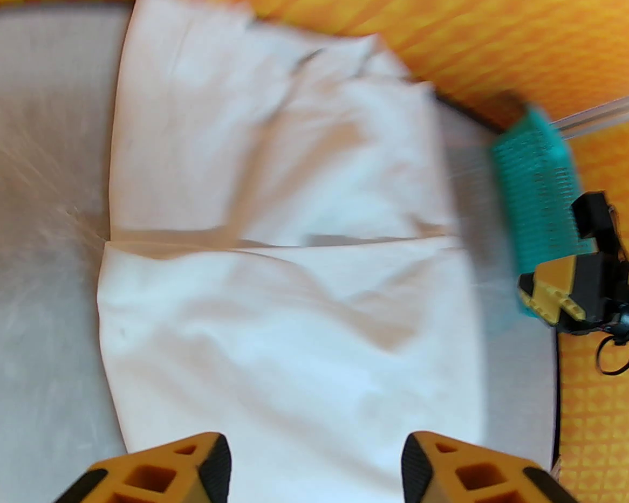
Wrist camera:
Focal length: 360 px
Which has more distance from the camera: the spot at pixel x=386, y=259 or the spot at pixel x=204, y=449?
the spot at pixel x=386, y=259
How long would a straight line from the spot at pixel x=361, y=490 to the spot at pixel x=113, y=193 be?
approximately 28 cm
What is the distance between the camera and the spot at pixel x=478, y=460?
approximately 7 cm
Compute the depth of the spot at pixel x=113, y=193 in camera coordinates.
approximately 18 cm
Estimate depth: the spot at pixel x=64, y=326.
approximately 15 cm
Estimate how far the spot at pixel x=204, y=449 lies from the spot at pixel x=278, y=275 in the physical scene.
approximately 16 cm
